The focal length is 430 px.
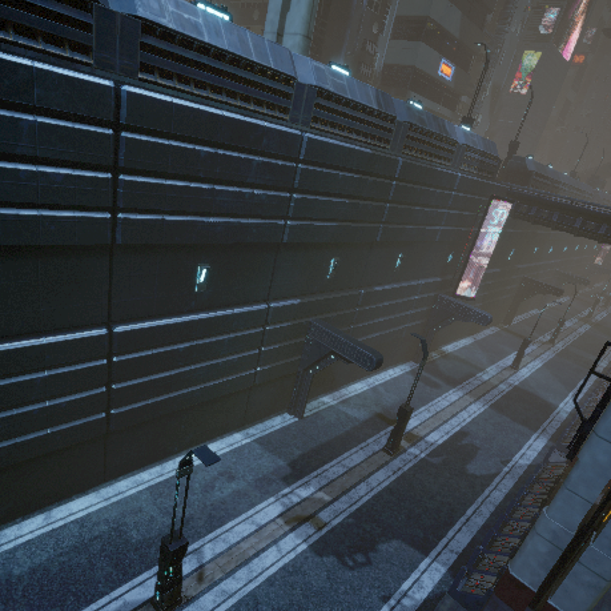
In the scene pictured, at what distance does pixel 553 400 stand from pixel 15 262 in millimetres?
30343

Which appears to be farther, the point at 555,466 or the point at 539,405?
the point at 539,405

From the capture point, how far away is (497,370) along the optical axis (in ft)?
100

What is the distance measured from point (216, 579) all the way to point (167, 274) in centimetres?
894

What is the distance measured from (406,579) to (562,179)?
3794 cm

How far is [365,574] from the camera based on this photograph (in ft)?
42.0

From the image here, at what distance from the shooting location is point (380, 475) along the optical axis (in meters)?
17.3

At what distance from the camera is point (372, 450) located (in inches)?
739

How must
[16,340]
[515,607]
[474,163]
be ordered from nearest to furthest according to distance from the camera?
1. [16,340]
2. [515,607]
3. [474,163]

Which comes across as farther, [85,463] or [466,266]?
[466,266]

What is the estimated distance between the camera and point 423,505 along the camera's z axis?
16.2m

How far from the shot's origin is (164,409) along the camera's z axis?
46.8 feet

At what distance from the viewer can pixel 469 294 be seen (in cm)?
2992

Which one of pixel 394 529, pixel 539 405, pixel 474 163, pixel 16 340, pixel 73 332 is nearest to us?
pixel 16 340

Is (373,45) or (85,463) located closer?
(85,463)

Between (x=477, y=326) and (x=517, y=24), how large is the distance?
32.5m

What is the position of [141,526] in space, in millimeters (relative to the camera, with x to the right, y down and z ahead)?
(-5097, 6908, 12692)

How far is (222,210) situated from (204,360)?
5303mm

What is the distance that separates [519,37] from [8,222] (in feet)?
182

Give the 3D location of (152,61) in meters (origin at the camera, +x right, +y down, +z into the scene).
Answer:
(-3.59, -5.65, 10.50)

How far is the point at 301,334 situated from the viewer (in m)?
18.3

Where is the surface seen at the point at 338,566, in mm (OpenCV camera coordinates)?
(1059, 8307, 12858)

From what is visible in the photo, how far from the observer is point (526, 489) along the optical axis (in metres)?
16.7
